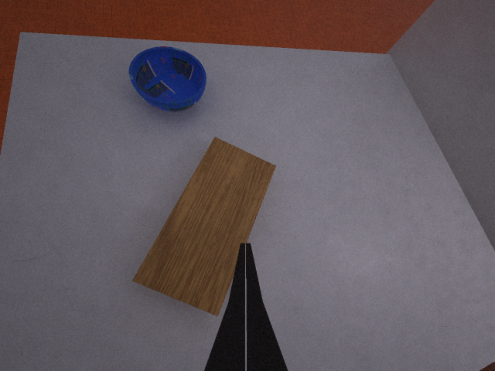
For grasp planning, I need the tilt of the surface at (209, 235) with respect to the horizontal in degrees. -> approximately 0 degrees
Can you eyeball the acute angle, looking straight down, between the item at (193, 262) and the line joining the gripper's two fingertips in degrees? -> approximately 67 degrees
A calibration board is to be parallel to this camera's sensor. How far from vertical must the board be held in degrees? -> approximately 68 degrees
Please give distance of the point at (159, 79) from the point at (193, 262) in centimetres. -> approximately 33.3 centimeters
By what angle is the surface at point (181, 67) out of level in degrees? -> approximately 61 degrees
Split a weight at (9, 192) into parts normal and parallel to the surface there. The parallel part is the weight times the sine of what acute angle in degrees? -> approximately 0 degrees
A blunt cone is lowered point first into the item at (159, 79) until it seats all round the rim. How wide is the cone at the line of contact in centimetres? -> approximately 11.3 centimeters
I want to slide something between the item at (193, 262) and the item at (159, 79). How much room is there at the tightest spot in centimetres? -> approximately 7.2 centimeters
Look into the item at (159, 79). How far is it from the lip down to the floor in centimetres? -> approximately 3.8 centimeters
